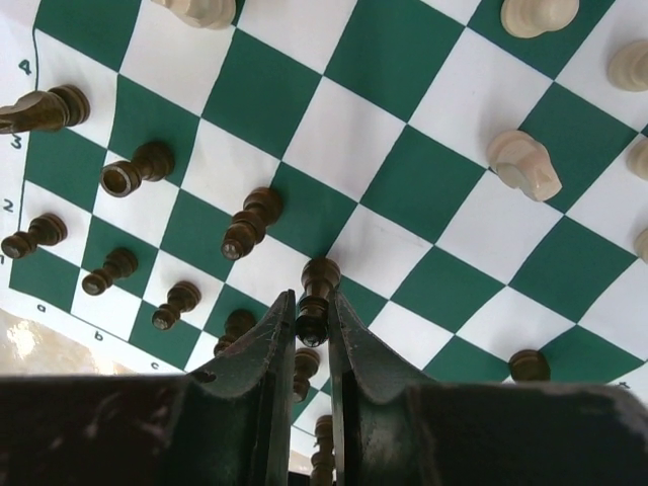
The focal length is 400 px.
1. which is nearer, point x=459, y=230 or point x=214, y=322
point x=459, y=230
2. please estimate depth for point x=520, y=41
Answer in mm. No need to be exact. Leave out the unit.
134
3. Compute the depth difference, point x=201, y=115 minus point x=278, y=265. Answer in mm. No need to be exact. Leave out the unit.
-28
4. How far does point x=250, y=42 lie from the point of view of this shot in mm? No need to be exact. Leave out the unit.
149
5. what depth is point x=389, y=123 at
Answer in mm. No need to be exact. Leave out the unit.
153
